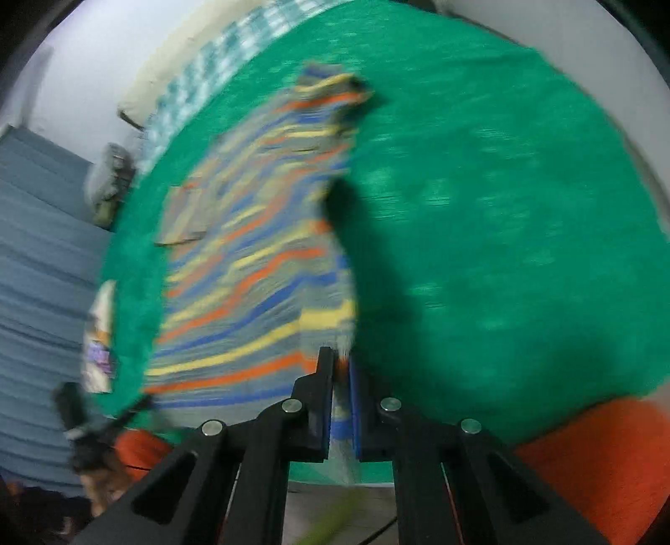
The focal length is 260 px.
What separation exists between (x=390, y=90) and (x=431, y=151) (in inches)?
4.64

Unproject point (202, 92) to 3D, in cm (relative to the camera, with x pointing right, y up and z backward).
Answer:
(-69.4, 98.3, -90.0)

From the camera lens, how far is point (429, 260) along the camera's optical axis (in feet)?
0.585

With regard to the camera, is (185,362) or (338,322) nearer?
(338,322)

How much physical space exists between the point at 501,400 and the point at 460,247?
0.360 ft

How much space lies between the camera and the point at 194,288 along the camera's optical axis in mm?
293

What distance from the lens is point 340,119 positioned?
0.797 feet

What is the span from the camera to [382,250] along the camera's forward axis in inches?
7.78

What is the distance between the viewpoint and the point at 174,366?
271mm

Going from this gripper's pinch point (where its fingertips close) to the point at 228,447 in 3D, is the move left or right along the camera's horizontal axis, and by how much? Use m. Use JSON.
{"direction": "left", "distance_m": 0.034}

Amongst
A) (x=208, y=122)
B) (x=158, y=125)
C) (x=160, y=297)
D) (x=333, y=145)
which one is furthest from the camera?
(x=158, y=125)

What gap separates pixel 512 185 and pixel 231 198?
315 millimetres

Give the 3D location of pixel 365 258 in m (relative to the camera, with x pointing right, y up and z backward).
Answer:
(0.022, 0.021, -0.203)

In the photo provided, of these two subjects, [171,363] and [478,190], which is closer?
[478,190]

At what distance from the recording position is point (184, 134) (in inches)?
28.05

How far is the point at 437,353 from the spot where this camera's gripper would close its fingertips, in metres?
0.072

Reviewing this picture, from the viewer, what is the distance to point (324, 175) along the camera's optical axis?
0.235 meters

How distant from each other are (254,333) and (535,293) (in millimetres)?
215

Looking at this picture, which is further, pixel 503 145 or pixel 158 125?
pixel 158 125

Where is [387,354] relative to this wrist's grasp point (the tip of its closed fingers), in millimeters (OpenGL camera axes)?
(33, -13, -46)

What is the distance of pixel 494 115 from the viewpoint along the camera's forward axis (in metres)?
0.161

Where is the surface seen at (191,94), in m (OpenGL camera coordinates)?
(-0.790, 1.033, -0.935)

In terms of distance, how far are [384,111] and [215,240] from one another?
0.250 m

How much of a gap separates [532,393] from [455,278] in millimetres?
96

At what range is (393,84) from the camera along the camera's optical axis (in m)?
0.230

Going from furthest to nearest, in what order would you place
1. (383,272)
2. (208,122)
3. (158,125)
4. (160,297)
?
(158,125) > (208,122) > (160,297) > (383,272)

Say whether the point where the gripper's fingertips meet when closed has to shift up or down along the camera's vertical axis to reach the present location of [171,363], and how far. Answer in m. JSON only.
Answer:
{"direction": "down", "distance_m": 0.066}
